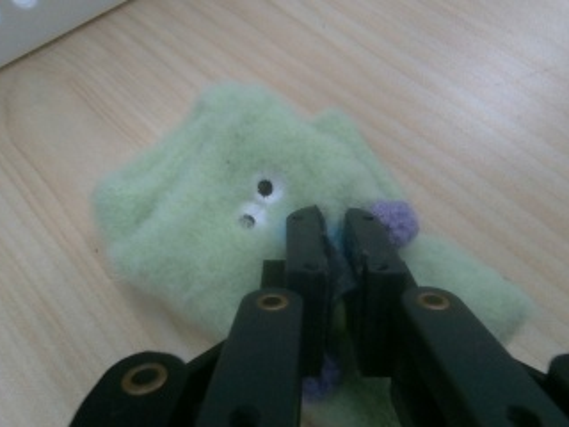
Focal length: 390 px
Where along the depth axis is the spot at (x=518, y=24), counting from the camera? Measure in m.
0.175

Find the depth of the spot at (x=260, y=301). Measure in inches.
2.7

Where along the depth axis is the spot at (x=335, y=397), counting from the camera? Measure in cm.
8.4

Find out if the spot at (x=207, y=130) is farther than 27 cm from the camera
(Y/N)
N

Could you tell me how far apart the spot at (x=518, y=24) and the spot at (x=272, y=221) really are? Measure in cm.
16.1

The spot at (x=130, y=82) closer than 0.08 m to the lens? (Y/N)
N

